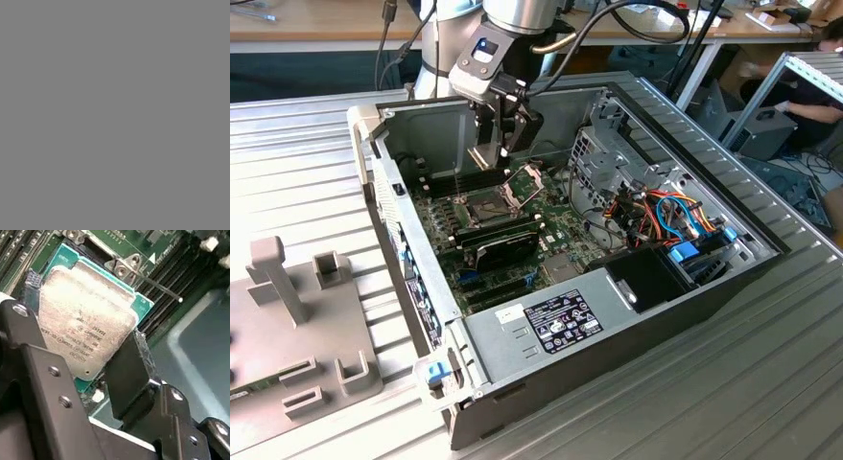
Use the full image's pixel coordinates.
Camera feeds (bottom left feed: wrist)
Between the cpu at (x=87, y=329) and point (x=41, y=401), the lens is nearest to point (x=41, y=401).
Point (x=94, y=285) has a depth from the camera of 144 mm.
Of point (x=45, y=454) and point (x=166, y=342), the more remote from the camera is point (x=166, y=342).
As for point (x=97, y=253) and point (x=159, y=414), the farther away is point (x=97, y=253).
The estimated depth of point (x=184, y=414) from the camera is 119 mm.
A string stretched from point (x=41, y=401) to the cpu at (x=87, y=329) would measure 79 mm.
